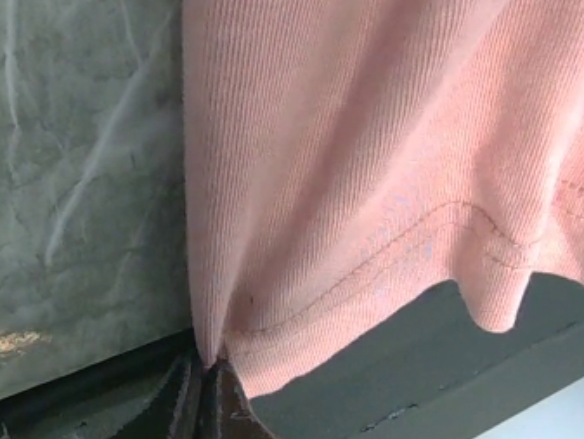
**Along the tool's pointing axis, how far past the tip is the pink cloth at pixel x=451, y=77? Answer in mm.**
25 mm

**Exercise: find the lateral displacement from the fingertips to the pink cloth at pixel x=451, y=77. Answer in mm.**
44 mm right

